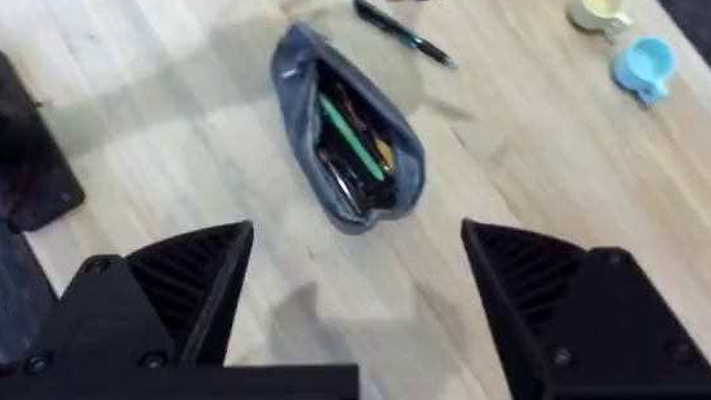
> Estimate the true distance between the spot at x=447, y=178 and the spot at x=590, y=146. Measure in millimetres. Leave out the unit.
174
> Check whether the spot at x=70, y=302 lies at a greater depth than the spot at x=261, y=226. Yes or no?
no
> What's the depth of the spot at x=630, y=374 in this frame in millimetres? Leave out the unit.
105
